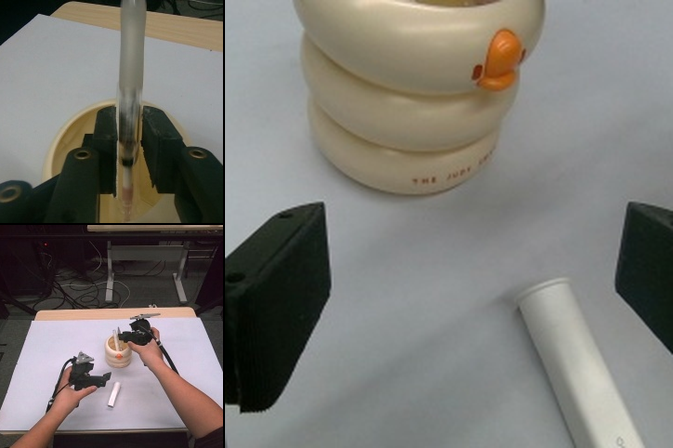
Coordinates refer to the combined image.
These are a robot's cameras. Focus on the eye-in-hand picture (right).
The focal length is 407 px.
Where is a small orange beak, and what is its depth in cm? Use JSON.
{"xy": [496, 62], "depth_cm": 14.6}
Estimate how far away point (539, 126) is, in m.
0.263
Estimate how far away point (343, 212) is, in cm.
20.3
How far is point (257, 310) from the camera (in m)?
0.066
